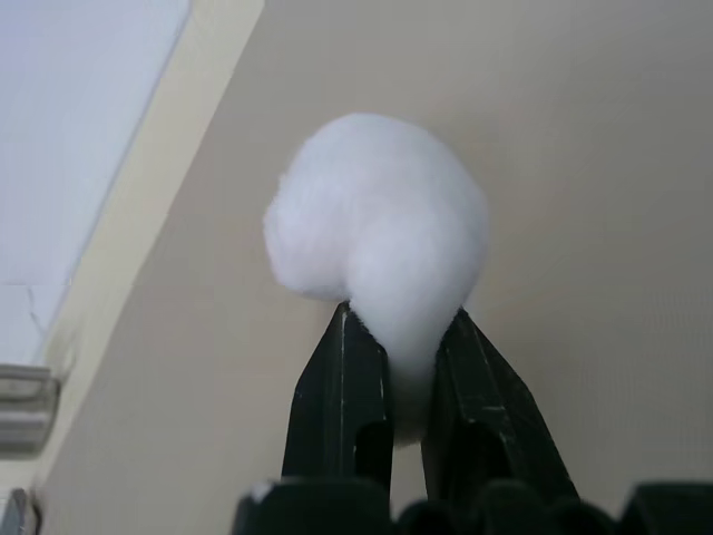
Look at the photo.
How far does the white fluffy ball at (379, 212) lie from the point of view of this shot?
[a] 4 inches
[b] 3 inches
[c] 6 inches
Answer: b
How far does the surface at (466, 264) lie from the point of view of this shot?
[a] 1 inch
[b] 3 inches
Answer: b
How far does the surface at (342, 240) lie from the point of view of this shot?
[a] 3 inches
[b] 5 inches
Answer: a
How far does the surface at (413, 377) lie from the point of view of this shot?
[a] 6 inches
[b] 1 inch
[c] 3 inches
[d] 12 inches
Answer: c
